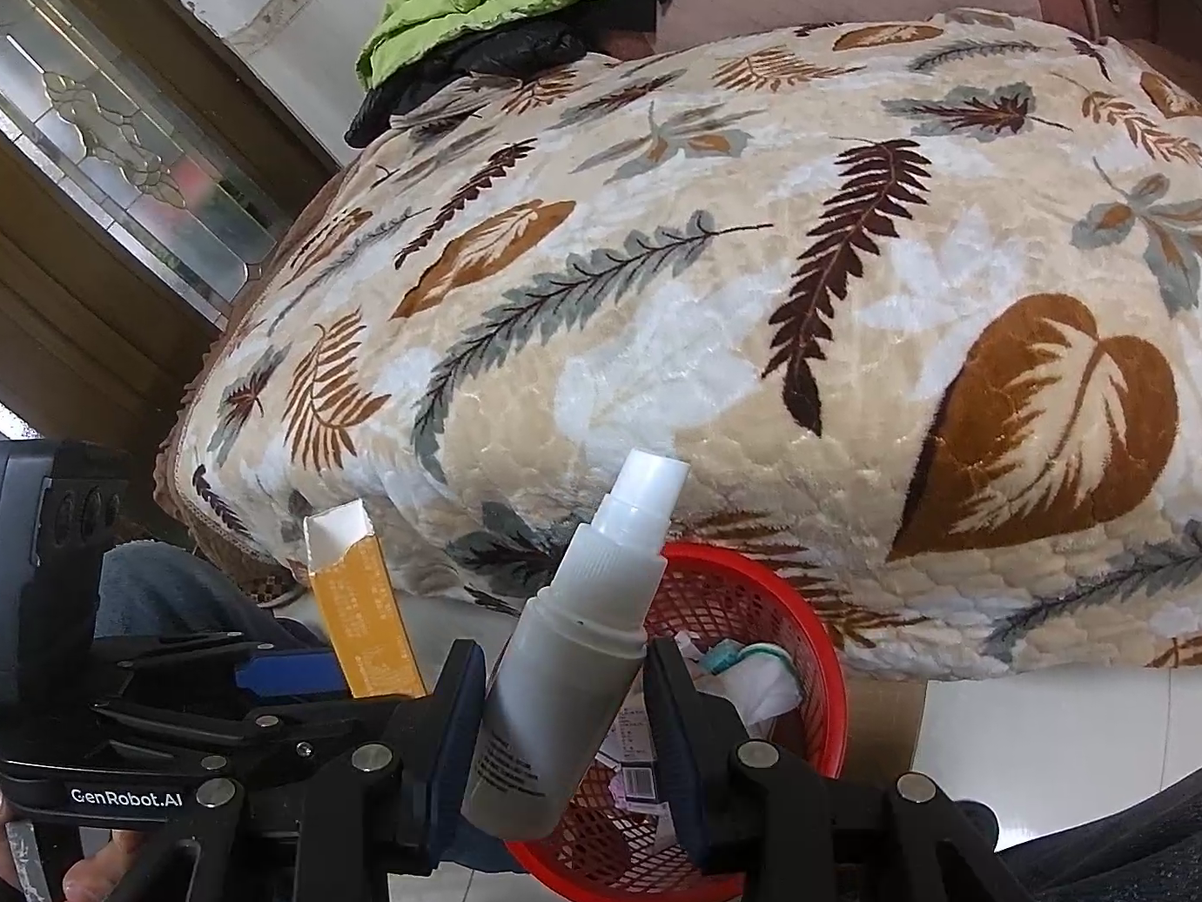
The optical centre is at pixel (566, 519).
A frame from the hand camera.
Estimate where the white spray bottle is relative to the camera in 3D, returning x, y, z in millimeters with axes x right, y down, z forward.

[1, 30, 107]

